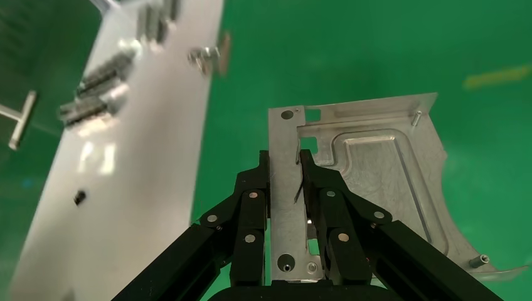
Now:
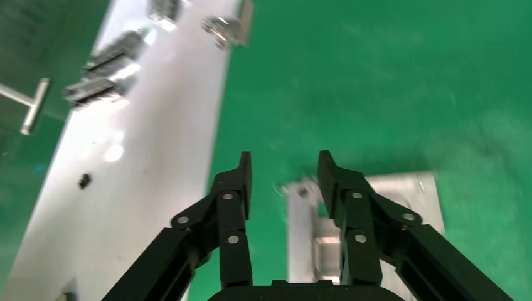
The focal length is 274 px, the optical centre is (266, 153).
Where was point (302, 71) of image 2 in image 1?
[278, 93]
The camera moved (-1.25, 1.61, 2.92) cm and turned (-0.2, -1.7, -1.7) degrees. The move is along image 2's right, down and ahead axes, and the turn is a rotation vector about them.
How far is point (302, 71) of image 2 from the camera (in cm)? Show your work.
Match in image 1: (278, 93)
Lens distortion: small
Without the rotation = (278, 93) rotated by (0.2, 1.7, 1.7) degrees = (288, 92)
Parallax in y = 92 - 71 = 21 px
Pixels from centre = 92 - 153 = -61 px
Depth = (focal length * move down - pixels from centre * move ahead) / parallax = (274 * 1.61 - (-61) * 2.92) / 21 = (441.14 - (-178.12)) / 21 = 619.26 / 21 = 29.5 cm
